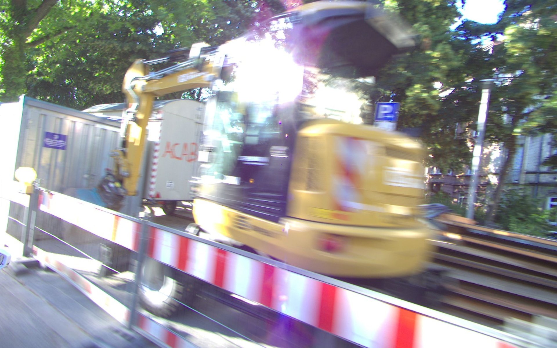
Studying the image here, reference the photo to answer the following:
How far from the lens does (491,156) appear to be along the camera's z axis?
26.0m

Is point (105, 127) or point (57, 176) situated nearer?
point (57, 176)

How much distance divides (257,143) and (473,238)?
3372 mm

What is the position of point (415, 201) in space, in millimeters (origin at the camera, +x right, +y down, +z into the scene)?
(1130, 159, 2379)

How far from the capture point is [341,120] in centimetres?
216

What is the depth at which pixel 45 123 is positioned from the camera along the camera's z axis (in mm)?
4668

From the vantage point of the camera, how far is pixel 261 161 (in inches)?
90.3

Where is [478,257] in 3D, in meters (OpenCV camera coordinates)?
(2.49, 0.91, 3.60)

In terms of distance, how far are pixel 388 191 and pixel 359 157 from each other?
0.37m

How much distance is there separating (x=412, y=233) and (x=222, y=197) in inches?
64.4

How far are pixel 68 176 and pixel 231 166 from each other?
13.6 feet

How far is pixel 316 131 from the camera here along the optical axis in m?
2.06

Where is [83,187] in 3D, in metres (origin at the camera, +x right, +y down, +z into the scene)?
(-3.58, 0.10, 5.22)

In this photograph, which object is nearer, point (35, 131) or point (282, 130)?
point (282, 130)

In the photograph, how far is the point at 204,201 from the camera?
3041 mm

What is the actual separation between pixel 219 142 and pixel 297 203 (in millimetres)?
1284

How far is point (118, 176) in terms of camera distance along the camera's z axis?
4.91 m

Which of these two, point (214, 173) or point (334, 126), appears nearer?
point (334, 126)

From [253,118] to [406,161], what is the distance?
50.7 inches

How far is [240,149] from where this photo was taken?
2.47 metres

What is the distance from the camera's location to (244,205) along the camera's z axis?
2.43 m

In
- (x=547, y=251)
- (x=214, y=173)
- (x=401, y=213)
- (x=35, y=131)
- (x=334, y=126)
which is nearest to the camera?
(x=334, y=126)

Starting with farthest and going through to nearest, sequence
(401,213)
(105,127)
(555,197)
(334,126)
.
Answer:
(555,197), (105,127), (401,213), (334,126)
